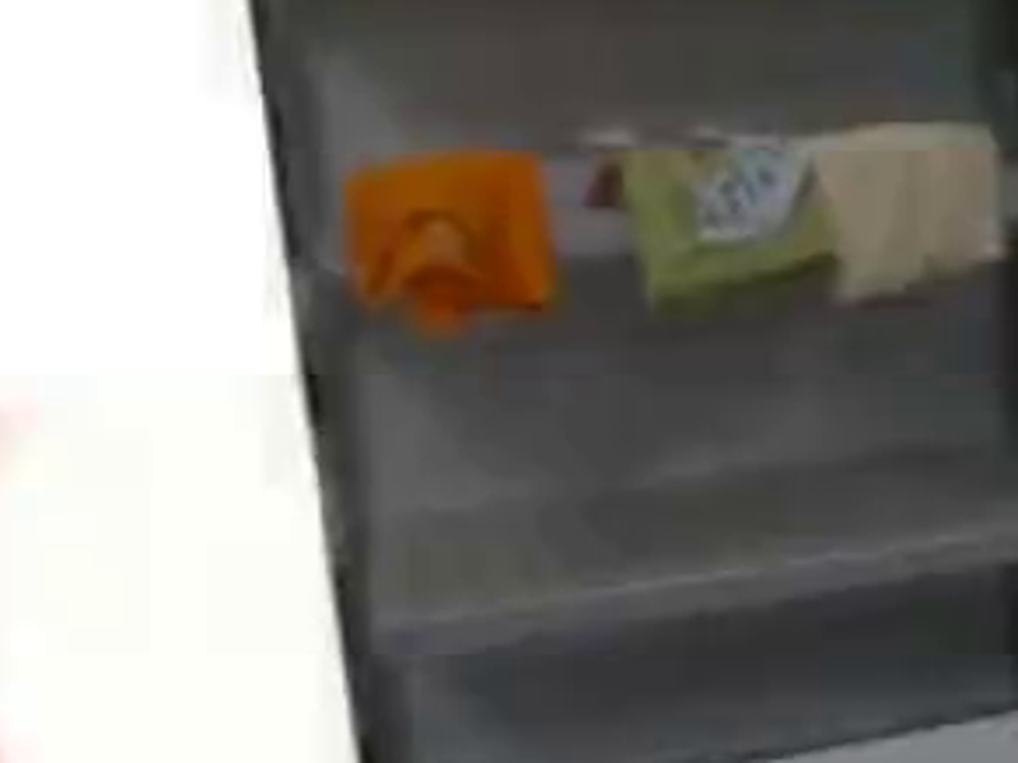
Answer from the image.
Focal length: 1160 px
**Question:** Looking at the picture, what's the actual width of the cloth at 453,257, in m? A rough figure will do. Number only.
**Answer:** 0.18

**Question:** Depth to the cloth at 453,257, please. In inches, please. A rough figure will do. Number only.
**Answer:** 41

